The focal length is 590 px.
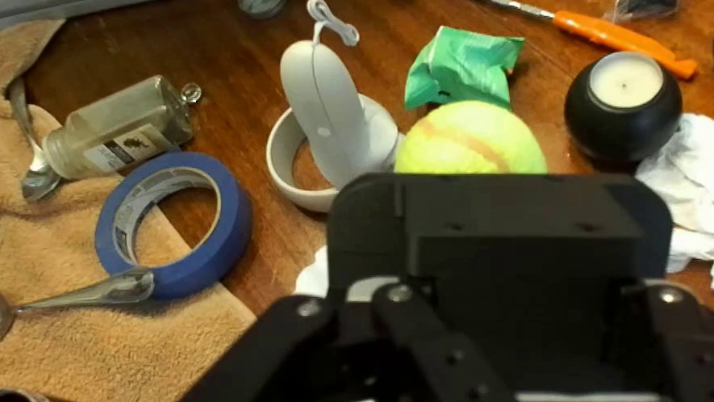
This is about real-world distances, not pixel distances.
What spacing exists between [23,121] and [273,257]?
28.9 centimetres

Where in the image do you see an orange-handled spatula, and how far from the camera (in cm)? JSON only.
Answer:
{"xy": [621, 38], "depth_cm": 39.9}

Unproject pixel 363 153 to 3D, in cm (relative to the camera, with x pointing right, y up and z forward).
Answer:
(0.4, 3.0, 37.1)

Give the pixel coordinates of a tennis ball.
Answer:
[473, 138]

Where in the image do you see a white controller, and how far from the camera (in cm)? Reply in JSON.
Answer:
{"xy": [336, 127], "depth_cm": 34.9}

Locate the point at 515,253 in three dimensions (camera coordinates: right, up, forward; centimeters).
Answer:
(3.7, -1.2, 13.4)

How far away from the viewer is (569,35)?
42.9 centimetres

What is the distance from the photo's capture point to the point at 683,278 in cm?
32.6

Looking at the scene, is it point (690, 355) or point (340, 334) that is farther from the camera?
point (340, 334)

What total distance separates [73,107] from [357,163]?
31.4cm

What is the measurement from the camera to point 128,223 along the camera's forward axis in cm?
43.9

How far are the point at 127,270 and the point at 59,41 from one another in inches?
12.27

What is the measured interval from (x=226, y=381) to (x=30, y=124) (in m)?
0.520

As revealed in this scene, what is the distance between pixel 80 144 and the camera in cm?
46.3

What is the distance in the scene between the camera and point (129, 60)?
55.5cm

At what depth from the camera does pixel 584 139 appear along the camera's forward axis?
1.161 feet

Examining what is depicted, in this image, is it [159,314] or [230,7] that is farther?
[230,7]

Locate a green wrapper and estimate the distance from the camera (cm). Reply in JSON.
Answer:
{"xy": [463, 65], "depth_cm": 39.3}

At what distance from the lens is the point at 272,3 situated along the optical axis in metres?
0.525

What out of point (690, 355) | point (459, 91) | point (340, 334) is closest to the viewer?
point (690, 355)

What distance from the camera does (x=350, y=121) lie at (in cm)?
35.1
